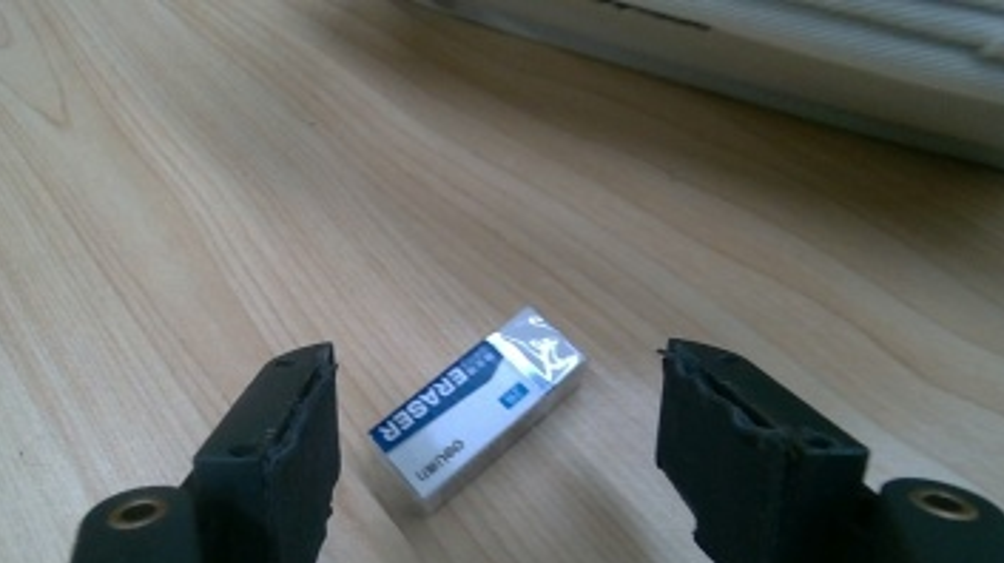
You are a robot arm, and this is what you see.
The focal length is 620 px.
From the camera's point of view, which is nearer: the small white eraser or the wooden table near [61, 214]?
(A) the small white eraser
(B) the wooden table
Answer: (A) the small white eraser
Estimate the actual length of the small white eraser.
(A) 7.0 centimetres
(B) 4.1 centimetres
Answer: (B) 4.1 centimetres
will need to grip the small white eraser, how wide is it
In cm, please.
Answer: 1.8 centimetres.
